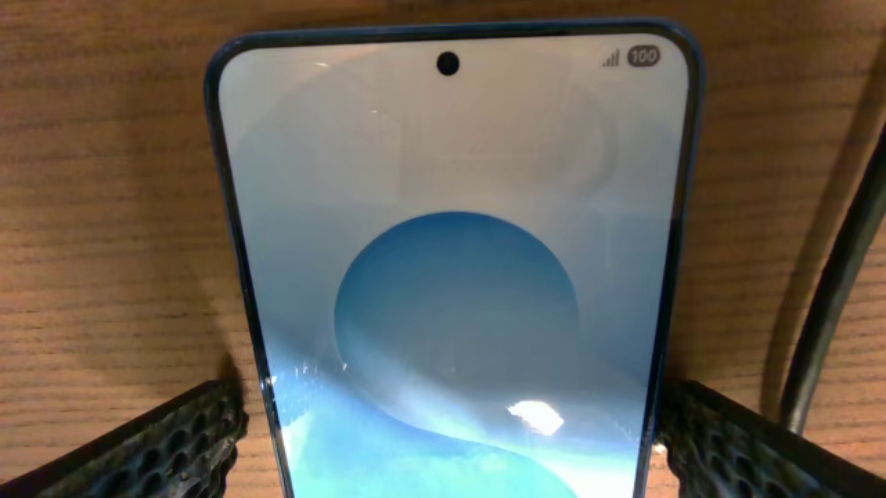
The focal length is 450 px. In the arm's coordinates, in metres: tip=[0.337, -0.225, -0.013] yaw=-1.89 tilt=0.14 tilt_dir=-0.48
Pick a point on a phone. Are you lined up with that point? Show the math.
Phone: at (457, 158)
Going straight down, the gripper lands at: (442, 408)
Error right in the image: about 0.002 m
Error up in the image: about 0.053 m
Image right, in the arm's axes = (cos(yaw), sin(yaw)) = (cos(-1.89), sin(-1.89)) = (-0.314, -0.949)
Image up, in the arm's axes = (-sin(yaw), cos(yaw)) = (0.949, -0.314)
Move = error right * image right + error up * image up = 0.002 * (-0.314, -0.949) + 0.053 * (0.949, -0.314) = (0.050, -0.019) m
New position = tip + move = (0.337, -0.225) + (0.050, -0.019) = (0.387, -0.244) m
Length of the move = sqrt(0.050^2 + (-0.019)^2) = 0.053 m
Lined up (within 0.02 m)? 0.053 >= 0.02, so no
